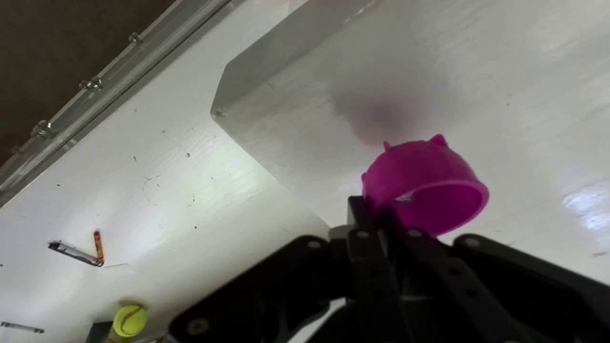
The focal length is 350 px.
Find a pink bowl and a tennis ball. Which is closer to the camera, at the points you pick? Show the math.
Pink bowl: at (421, 164), depth ≈ 15.0 cm
Tennis ball: at (129, 320), depth ≈ 73.8 cm
Compare the depths: 15.0 < 73.8
Closer: pink bowl
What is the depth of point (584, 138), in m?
0.196
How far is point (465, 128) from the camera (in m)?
0.190
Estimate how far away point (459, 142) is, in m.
0.197
